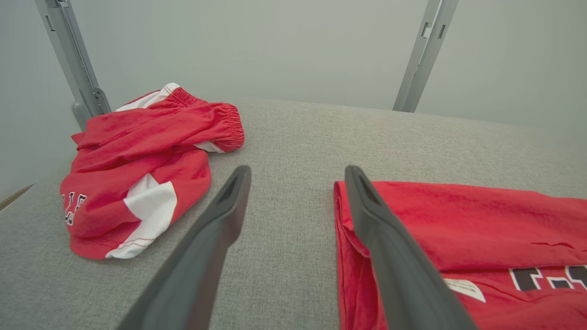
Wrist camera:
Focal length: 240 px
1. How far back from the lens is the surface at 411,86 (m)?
0.713
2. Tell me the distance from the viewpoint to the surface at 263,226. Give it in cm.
21.1
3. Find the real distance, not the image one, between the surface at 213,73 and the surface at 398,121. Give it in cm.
56.2
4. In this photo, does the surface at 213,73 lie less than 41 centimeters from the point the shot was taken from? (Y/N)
N
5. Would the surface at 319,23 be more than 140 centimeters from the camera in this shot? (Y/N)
N
